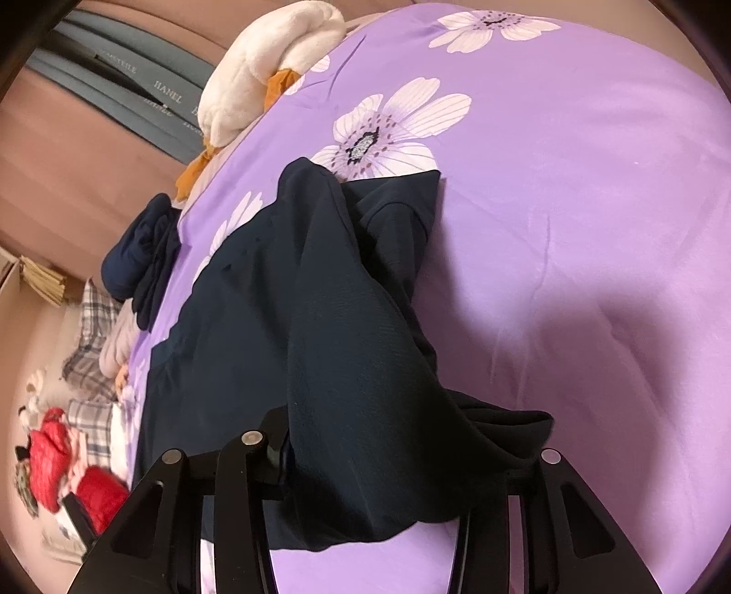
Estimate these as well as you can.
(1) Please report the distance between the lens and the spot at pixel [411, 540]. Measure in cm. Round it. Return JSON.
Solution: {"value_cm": 8}
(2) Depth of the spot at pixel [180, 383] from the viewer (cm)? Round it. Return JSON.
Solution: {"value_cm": 26}
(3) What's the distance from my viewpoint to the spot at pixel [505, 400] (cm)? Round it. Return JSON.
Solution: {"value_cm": 9}
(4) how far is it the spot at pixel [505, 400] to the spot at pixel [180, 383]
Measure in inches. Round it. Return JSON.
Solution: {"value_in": 12}
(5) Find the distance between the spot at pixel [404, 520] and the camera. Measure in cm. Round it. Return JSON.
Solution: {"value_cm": 6}
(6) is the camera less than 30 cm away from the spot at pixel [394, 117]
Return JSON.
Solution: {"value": true}
